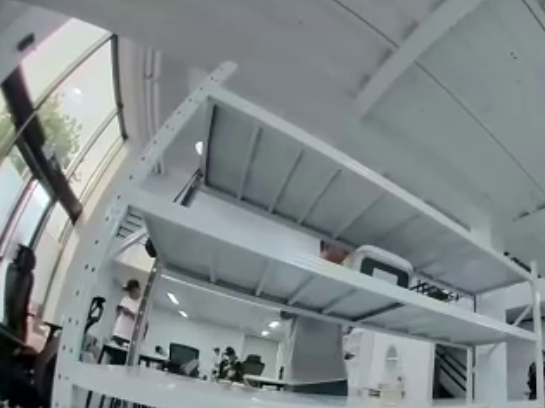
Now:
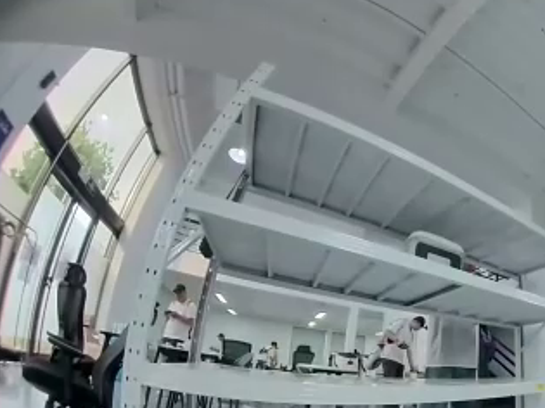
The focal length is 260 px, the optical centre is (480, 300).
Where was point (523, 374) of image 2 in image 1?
[474, 395]
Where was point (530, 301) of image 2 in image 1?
[479, 323]
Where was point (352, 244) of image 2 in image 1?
[290, 256]
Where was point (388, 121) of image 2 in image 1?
[352, 132]
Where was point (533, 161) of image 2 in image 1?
[495, 183]
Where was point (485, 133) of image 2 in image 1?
[448, 152]
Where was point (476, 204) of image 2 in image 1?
[429, 222]
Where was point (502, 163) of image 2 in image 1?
[464, 183]
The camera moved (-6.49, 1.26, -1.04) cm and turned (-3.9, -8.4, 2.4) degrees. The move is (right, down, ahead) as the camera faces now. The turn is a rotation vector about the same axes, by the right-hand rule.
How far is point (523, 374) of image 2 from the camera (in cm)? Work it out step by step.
In image 1: (474, 395)
Lens distortion: small
Corrected for the turn = (474, 395) rotated by (3.9, 8.4, -2.4) degrees = (516, 375)
Disparity in x = 516 − 523 = -7 px, too small to triangulate
Depth by eye ≈ 188.1 cm
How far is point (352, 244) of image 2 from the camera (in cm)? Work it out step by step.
In image 1: (290, 256)
Lens distortion: too large to triangulate
Depth by eye ≈ 67.0 cm
